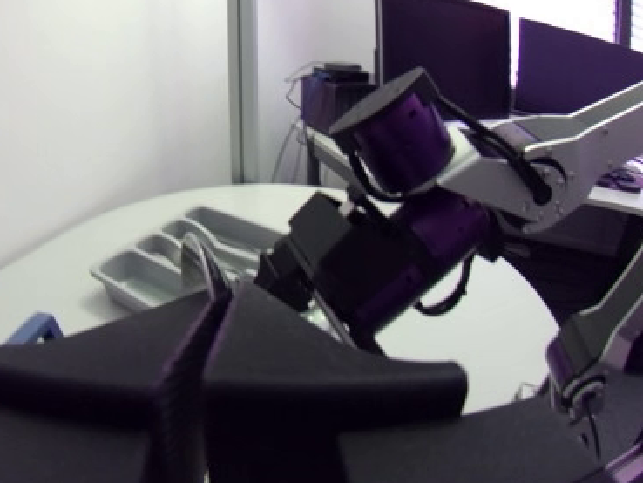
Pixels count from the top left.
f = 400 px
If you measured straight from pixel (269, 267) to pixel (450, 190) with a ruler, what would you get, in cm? 13.3
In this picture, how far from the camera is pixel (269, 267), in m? 0.276
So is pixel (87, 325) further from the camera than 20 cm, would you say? Yes.
